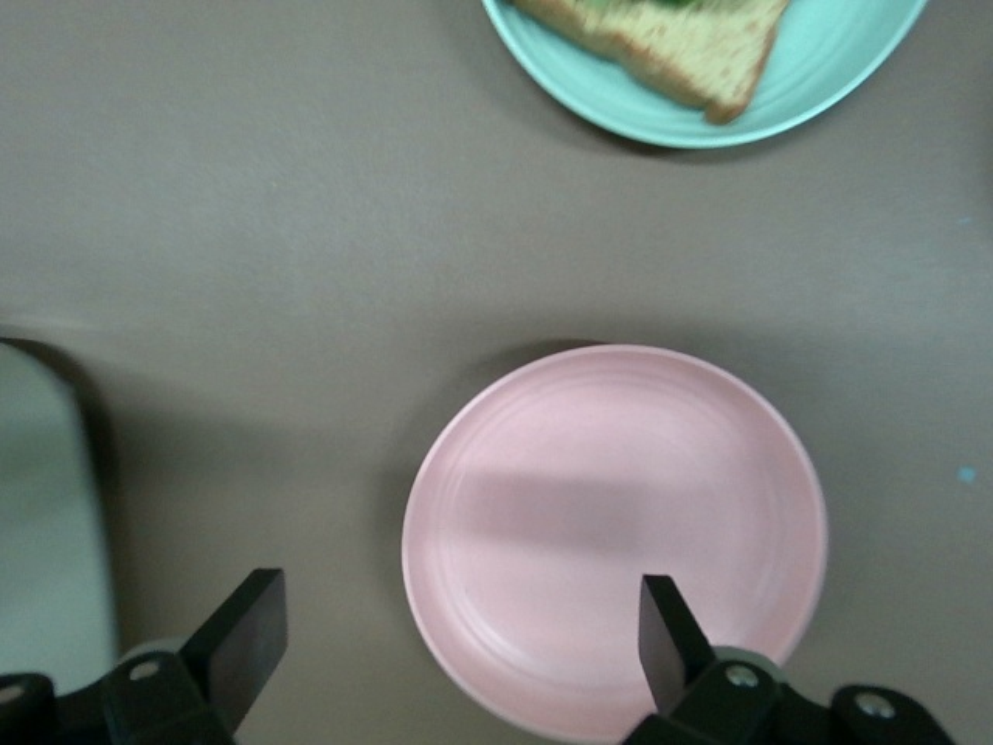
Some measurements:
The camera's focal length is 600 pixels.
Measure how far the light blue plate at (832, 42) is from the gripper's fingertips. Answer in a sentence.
The distance separating the light blue plate at (832, 42) from the fingertips is 0.279 m.
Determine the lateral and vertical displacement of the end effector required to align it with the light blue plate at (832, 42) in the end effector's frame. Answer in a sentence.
To center the light blue plate at (832, 42) on the tool axis, the gripper moves 0.156 m right and 0.201 m up.
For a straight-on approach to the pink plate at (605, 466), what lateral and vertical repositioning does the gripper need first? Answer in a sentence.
Getting the TCP in line with the pink plate at (605, 466) takes 0.062 m right and 0.007 m up.
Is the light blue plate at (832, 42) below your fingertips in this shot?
No.
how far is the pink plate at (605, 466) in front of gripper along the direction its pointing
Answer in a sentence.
Only counting the approach direction, the pink plate at (605, 466) is forward of the fingertip plane by 0.135 m.
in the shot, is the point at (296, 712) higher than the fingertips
No.
